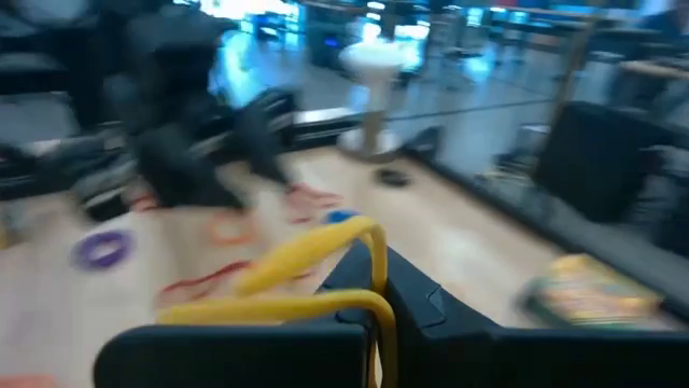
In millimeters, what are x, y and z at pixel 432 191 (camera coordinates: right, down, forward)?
(133, -9, 518)

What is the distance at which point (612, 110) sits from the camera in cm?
208.9

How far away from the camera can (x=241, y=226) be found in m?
0.41

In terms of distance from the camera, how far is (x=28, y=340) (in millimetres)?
267

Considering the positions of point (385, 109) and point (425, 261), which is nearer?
point (425, 261)

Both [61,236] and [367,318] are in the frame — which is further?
[61,236]

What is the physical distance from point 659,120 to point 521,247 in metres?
2.31

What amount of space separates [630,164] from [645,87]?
650 millimetres

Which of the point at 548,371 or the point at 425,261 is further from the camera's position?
the point at 425,261

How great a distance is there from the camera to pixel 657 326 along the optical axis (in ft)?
1.07

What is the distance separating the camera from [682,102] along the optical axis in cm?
206.7

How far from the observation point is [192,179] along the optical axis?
21.9cm

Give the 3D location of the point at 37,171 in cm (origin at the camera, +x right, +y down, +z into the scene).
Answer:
(-39.0, -3.3, 44.0)

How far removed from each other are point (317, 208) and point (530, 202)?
1892 millimetres

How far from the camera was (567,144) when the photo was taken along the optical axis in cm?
214.5

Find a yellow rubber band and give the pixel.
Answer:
[307,253]

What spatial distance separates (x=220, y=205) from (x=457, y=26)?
4.93 meters

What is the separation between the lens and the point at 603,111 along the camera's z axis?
2.06 meters
